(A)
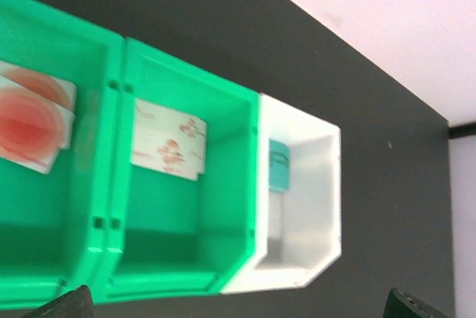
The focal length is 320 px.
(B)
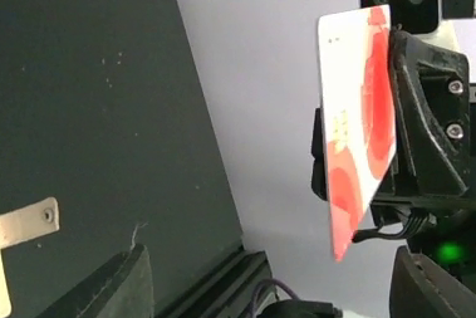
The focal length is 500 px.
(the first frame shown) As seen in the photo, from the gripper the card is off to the left.
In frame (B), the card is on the right.
